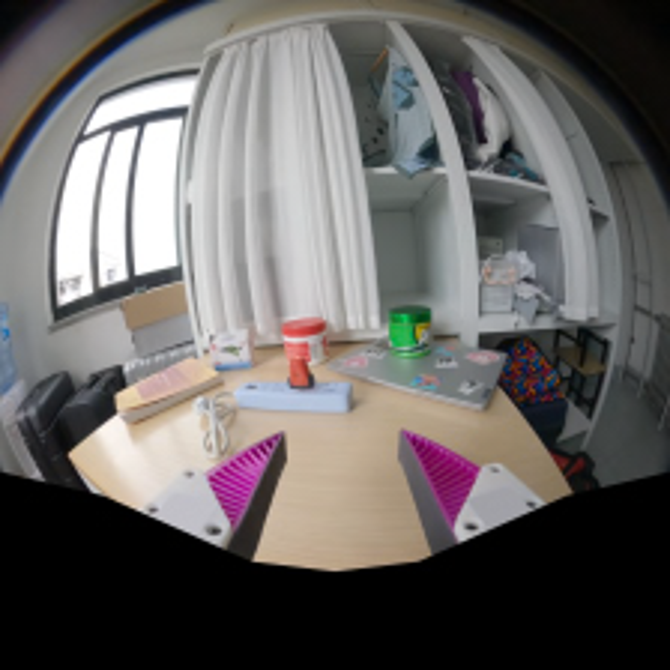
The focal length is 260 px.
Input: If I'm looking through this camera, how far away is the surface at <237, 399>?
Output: 399 mm
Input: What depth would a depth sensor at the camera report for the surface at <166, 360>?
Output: 826 mm
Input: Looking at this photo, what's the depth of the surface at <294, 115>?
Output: 508 mm
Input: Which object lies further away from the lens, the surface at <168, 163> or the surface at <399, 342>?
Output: the surface at <168, 163>
